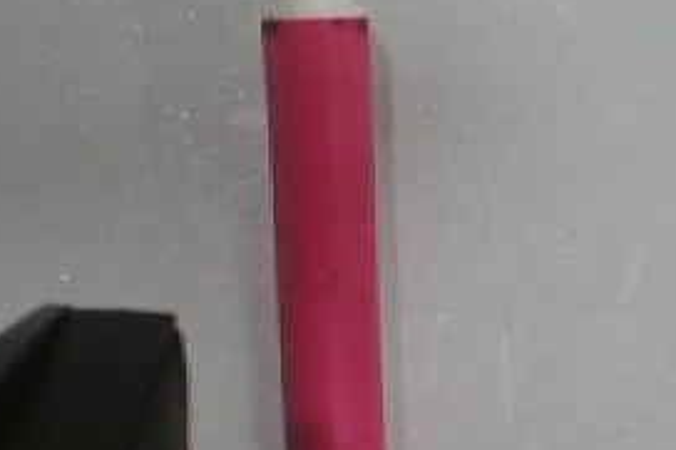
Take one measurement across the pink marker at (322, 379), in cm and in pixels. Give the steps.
Physical size ≈ 1.4 cm
Edge pixels: (284, 381), (381, 377)
Size in pixels = sqrt((381 - 284)^2 + (381 - 377)^2) = 97 px
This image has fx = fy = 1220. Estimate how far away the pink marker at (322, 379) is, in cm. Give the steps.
Depth = focal length * physical size / size in pixels = 1220 * 1.4 / 97 = 17.6 cm
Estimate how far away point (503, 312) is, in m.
0.192
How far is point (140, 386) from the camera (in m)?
0.099
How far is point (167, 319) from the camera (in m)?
0.109
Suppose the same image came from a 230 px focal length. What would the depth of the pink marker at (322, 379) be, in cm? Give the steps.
Depth = focal length * physical size / size in pixels = 230 * 1.4 / 97 = 3.3 cm
